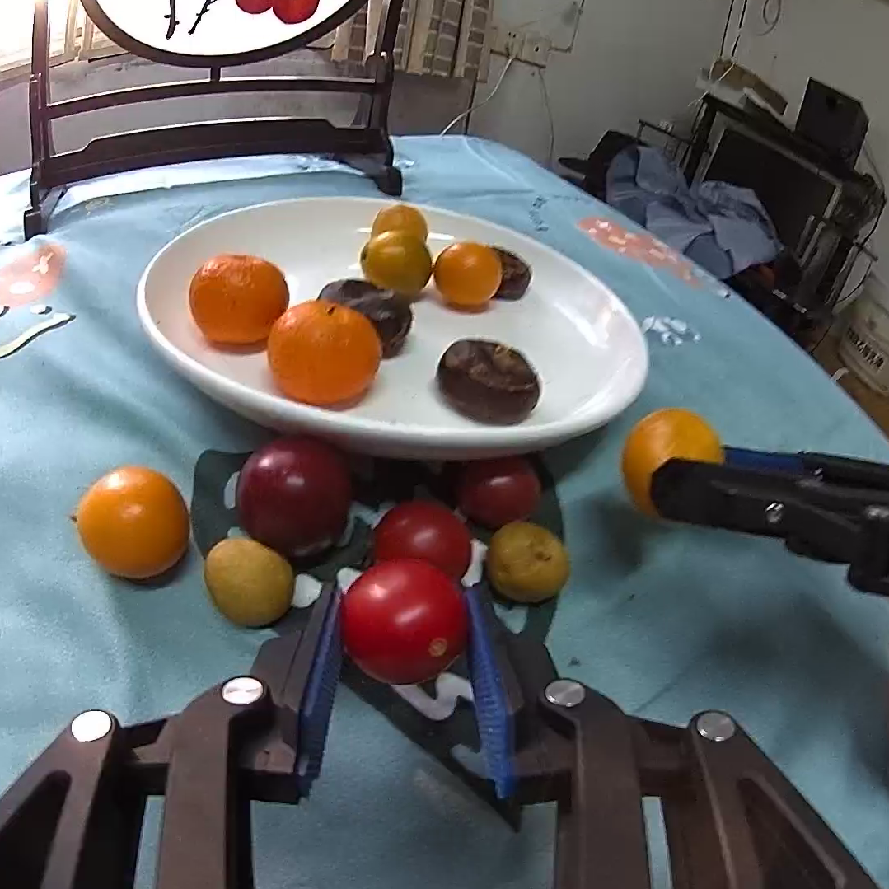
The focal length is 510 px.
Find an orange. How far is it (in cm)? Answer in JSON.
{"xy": [325, 352], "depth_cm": 18.1}
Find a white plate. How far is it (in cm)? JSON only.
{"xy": [573, 329], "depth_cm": 27.8}
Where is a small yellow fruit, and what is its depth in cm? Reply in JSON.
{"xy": [247, 578], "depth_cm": 13.7}
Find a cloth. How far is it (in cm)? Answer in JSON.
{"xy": [719, 225], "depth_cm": 90.2}
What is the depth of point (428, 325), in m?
0.26
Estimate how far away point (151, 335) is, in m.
0.17
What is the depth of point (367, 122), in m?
0.45
